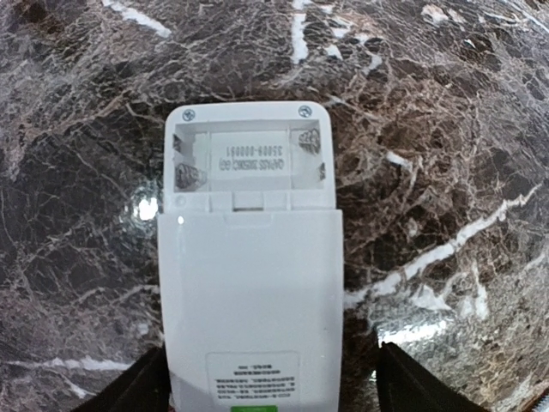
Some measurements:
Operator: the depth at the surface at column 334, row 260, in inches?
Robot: 3 inches
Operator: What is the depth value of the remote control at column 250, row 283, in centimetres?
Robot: 8 centimetres
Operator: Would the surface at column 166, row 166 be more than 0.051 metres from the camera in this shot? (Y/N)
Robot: Y
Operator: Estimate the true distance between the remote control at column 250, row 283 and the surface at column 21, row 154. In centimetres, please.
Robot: 12 centimetres
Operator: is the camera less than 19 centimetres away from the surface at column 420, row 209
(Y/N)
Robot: Y
